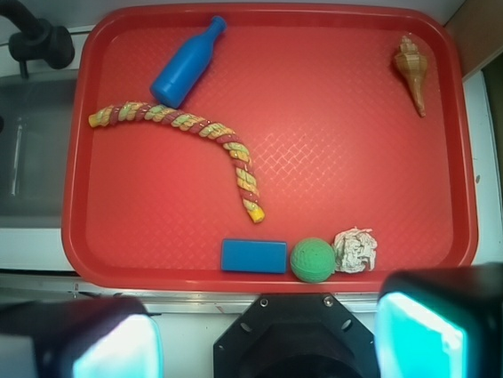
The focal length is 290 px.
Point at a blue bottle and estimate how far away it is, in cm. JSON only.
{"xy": [186, 62], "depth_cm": 31.3}
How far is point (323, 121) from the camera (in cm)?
33.6
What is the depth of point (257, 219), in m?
0.313
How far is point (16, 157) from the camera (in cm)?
33.3
